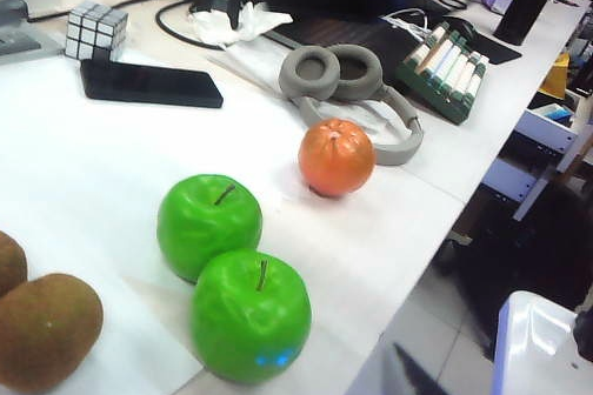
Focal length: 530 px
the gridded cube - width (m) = 0.069
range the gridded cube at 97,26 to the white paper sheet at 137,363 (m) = 0.423
